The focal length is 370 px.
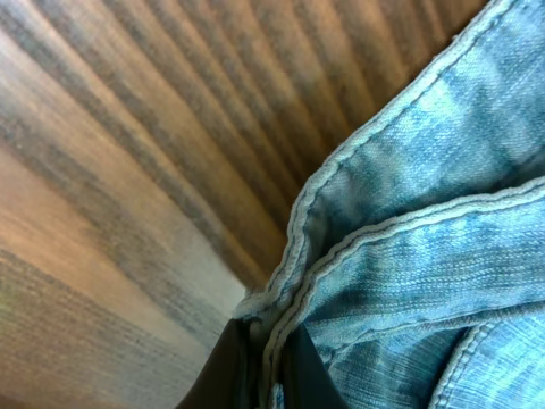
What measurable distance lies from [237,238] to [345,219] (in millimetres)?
31

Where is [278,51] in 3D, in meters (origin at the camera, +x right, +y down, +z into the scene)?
(0.001, -0.033, 0.079)

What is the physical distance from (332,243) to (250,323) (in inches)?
1.27

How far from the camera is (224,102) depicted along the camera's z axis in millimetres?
83

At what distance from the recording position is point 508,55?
0.278 feet

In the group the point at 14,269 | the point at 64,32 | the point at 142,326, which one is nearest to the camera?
the point at 64,32

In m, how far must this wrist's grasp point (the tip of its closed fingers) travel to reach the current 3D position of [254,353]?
0.013

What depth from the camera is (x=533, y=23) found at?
0.267 feet

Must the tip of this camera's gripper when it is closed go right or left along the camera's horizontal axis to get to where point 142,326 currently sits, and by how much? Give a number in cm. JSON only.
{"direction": "left", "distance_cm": 4.2}

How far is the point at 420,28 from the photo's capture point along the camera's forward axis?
8.0cm

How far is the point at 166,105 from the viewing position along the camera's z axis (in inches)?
3.22

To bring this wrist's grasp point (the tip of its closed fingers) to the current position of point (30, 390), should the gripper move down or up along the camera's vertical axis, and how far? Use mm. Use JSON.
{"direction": "down", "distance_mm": 35}

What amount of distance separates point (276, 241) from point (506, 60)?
0.240 feet

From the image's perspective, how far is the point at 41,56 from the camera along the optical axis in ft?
0.238

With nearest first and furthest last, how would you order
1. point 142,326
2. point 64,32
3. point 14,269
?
point 64,32 → point 14,269 → point 142,326

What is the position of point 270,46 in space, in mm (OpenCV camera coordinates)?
(0, -33, 78)

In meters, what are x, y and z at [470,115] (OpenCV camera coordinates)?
(0.049, -0.022, 0.091)

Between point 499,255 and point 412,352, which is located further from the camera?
point 412,352

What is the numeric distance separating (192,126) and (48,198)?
41mm

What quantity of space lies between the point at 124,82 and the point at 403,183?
0.073 m

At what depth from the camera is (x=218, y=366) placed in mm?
67

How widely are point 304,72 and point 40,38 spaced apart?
0.054 m

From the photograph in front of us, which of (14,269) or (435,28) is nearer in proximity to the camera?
(435,28)

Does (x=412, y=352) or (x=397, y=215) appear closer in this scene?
(x=397, y=215)

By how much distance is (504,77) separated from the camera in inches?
3.44

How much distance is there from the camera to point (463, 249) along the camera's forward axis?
0.362 ft

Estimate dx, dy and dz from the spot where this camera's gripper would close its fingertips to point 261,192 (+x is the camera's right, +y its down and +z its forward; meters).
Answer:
(-0.001, -0.037, 0.003)
